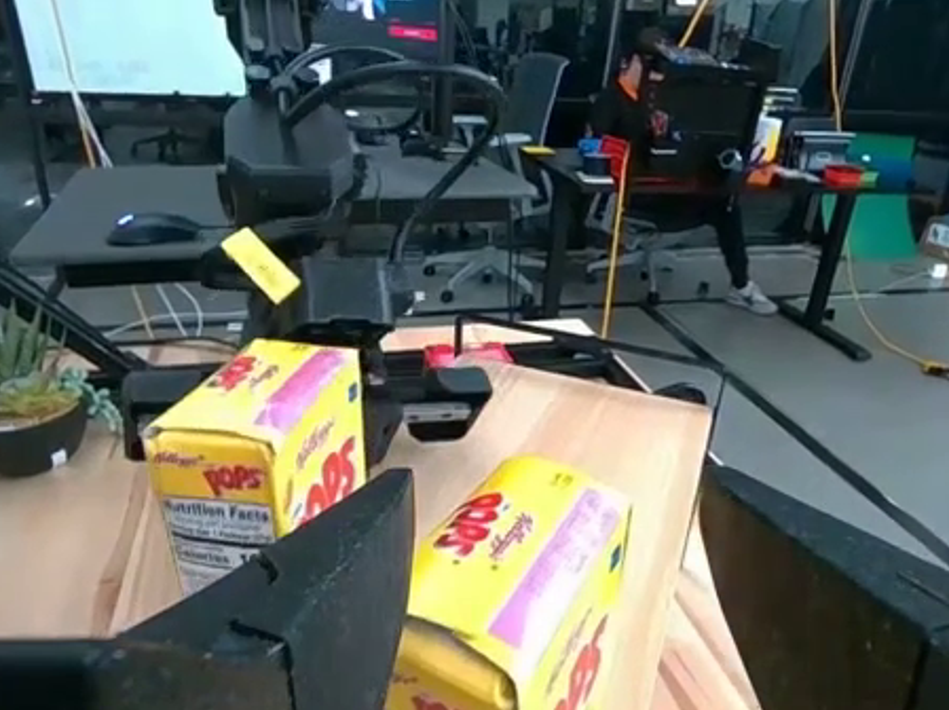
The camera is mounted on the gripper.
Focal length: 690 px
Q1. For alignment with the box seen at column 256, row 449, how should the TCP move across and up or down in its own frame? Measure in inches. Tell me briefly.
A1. Shift 2.8 inches left and 0.8 inches down.

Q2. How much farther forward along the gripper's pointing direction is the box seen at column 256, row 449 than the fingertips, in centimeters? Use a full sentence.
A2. Along the tool axis, the box seen at column 256, row 449 sits beyond the tool tip by 5.9 centimeters.

